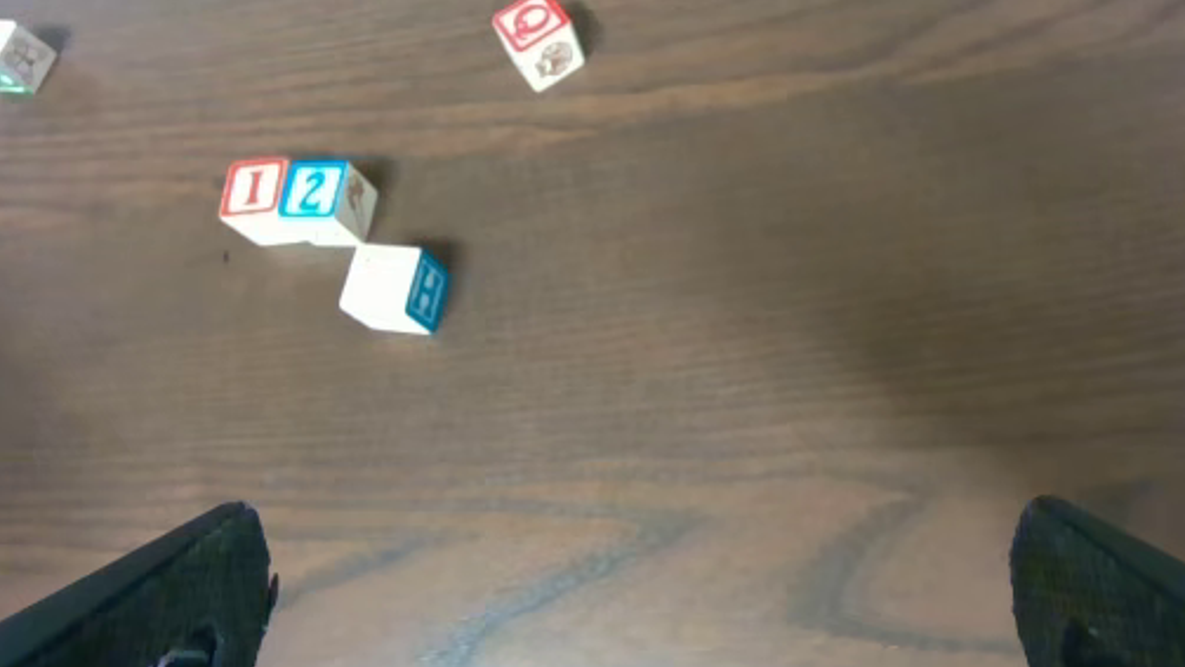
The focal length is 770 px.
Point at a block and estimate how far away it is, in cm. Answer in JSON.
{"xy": [392, 298], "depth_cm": 31.7}
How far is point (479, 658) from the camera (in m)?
0.285
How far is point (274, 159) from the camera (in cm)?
39.8
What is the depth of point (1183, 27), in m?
0.328
